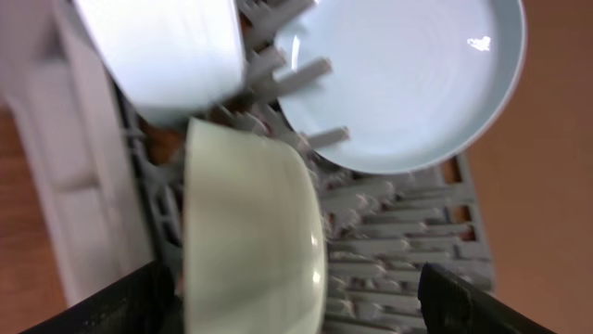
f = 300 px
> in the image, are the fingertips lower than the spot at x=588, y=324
No.
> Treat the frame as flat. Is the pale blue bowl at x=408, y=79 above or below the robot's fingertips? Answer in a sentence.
The pale blue bowl at x=408, y=79 appears above the robot's fingertips in the frame.
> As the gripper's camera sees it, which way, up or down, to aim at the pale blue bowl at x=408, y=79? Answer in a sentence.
Nudge it up.
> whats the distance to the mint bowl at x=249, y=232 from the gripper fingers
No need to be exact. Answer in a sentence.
It measures 2 centimetres.
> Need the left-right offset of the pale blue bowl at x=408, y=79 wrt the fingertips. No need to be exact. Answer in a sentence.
It's 9 centimetres to the right.
